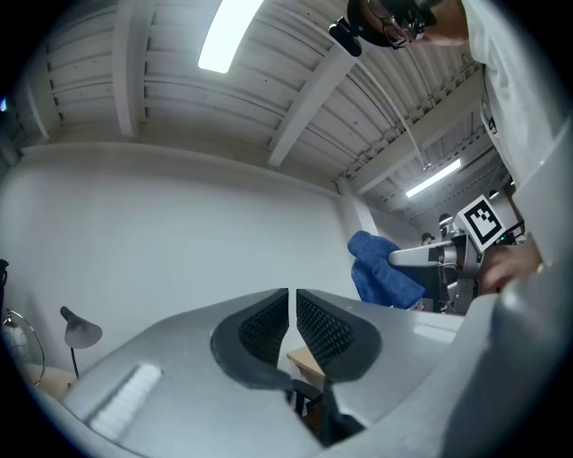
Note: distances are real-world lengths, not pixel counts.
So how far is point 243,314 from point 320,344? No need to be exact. 6 cm
